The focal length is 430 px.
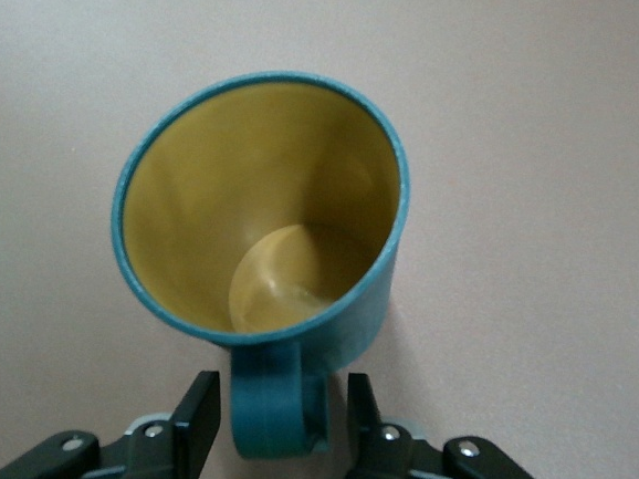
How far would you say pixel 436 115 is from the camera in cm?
23.7

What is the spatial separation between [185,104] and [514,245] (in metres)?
0.156

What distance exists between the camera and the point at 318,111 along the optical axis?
0.136 metres

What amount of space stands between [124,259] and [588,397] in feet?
0.589

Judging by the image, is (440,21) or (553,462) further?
(440,21)

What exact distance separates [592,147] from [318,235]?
5.69 inches

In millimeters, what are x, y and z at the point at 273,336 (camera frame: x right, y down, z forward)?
(-10, 22, 97)

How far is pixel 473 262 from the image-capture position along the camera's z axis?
199 millimetres

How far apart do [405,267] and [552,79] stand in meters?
0.139

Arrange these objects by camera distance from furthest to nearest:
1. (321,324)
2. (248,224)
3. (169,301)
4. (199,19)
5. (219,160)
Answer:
1. (199,19)
2. (248,224)
3. (219,160)
4. (169,301)
5. (321,324)

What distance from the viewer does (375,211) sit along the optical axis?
168 mm

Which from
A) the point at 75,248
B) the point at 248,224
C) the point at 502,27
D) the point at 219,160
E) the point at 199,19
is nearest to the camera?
the point at 219,160

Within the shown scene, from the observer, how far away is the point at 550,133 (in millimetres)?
225

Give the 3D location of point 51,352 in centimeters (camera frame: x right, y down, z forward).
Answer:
(-13.0, 5.5, 20.2)

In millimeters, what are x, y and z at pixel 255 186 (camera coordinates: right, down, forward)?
(-26, -22, 175)

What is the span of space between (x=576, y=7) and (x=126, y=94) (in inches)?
10.98

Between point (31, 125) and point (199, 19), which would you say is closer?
point (31, 125)

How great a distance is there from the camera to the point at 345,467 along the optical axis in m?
0.169

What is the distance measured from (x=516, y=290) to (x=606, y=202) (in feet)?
0.209

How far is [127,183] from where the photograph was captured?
0.118m

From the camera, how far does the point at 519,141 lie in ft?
0.736

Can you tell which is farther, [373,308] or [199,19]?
[199,19]

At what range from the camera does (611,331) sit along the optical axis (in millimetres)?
181
